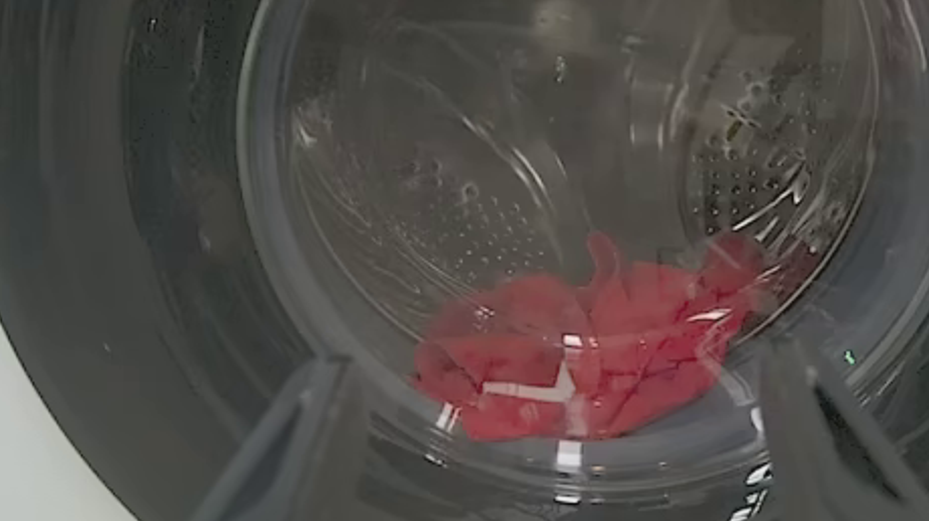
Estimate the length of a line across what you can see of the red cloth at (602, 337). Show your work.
Actual size ~ 14.0 cm
Endpoints: (425, 337), (734, 337)
Apparent size = 734 - 425 = 309 px
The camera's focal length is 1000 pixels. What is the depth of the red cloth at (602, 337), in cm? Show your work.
Distance = focal length * actual size / apparent size = 1000 * 14.0 / 309 = 45.3 cm
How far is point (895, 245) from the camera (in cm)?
42.3
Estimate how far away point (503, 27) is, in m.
0.39
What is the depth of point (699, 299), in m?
0.46
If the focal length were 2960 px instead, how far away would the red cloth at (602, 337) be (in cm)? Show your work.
Distance = focal length * actual size / apparent size = 2960 * 14.0 / 309 = 134.1 cm
